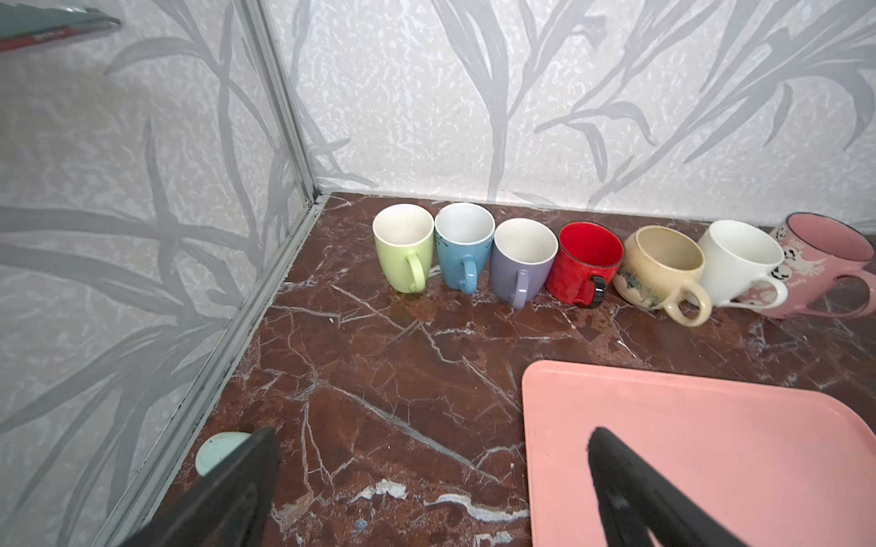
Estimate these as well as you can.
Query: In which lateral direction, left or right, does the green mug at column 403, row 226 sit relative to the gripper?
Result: Looks like left.
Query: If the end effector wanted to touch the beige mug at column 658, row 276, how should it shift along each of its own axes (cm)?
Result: It's 28.6 centimeters right, 9.5 centimeters down and 28.7 centimeters forward.
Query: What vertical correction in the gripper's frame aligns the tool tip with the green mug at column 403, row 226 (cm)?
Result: In the gripper frame, the vertical correction needed to align with the green mug at column 403, row 226 is 6.0 centimeters down.
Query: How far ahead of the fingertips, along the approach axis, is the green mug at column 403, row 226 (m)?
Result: 0.367 meters.
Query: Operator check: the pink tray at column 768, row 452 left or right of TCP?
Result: Pretty sure it's right.
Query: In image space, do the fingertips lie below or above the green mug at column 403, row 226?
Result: In the picture, the fingertips are below the green mug at column 403, row 226.
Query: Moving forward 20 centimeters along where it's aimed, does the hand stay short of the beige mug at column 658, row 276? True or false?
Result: True.
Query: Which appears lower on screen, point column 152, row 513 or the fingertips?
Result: Point column 152, row 513 is lower in the picture.
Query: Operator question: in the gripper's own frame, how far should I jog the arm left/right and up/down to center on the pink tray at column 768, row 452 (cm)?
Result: It's 35.8 centimeters right and 22.4 centimeters down.
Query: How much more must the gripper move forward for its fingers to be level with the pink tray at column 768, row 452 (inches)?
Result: 5.9 inches.
